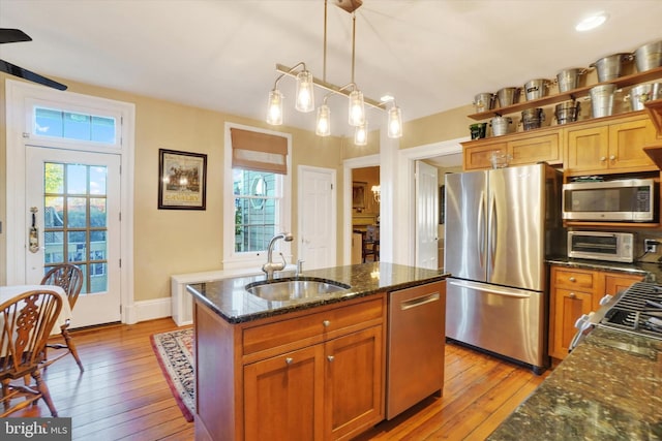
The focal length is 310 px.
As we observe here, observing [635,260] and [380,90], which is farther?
[380,90]

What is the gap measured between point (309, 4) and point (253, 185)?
2.95m

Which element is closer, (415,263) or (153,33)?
(153,33)

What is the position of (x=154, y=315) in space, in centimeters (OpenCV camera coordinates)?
(-215, 116, 383)

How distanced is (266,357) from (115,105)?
3582mm

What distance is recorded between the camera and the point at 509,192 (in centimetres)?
277

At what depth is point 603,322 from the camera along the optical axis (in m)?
1.14

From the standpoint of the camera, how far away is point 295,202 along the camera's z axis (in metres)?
5.01

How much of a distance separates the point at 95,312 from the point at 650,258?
542 centimetres

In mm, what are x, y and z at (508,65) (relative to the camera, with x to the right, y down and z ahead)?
(1607, -1406, 2854)

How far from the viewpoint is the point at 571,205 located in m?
2.77

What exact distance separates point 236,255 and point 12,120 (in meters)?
2.68

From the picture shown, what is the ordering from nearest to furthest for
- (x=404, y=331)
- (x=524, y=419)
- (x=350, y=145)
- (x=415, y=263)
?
(x=524, y=419) < (x=404, y=331) < (x=415, y=263) < (x=350, y=145)

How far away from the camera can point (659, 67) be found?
2.45 meters

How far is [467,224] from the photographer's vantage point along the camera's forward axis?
10.1ft

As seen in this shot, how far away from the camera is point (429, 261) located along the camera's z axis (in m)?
4.82

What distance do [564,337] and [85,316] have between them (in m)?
4.69

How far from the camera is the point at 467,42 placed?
2494 mm

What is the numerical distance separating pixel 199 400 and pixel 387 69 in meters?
2.99

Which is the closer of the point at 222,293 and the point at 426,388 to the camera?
the point at 222,293

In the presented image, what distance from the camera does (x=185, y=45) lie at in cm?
260

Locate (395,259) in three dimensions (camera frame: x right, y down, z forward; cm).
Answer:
(93, 56, 452)

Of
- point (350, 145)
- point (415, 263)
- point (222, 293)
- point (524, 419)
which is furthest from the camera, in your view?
point (350, 145)
